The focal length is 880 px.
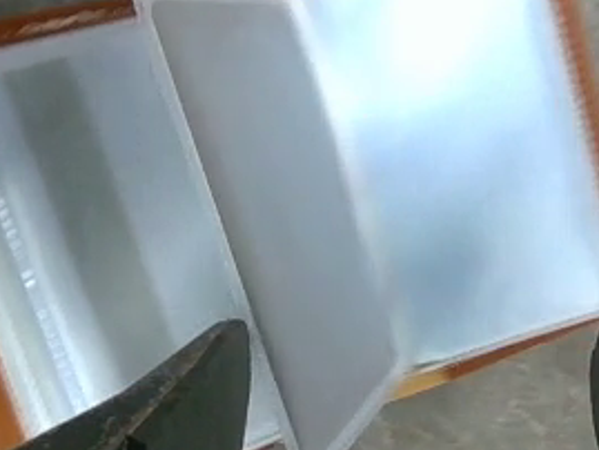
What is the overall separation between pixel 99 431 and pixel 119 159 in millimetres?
95

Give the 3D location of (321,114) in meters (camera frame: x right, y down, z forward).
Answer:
(0.006, -0.025, 0.200)

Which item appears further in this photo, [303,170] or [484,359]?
[484,359]

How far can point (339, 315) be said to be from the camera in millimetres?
185

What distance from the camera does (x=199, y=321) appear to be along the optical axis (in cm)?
19.2

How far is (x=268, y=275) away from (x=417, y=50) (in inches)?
2.81

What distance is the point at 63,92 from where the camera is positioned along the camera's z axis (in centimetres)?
18.6

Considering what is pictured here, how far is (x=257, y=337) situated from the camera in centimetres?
16.0

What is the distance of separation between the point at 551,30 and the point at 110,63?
0.339 ft

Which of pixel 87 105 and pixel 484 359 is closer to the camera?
pixel 87 105

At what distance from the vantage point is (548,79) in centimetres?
20.9

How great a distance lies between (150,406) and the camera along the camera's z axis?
108 millimetres

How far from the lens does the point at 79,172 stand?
18.7cm

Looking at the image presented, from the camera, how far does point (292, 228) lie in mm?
178

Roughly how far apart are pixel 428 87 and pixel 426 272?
4.4cm

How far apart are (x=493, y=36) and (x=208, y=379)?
122mm

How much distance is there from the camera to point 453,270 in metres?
0.207

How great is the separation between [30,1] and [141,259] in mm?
60

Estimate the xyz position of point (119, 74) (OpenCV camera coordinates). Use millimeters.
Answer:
(-36, -31, 188)

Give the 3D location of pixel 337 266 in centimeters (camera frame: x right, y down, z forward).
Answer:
(0.9, 0.9, 19.0)
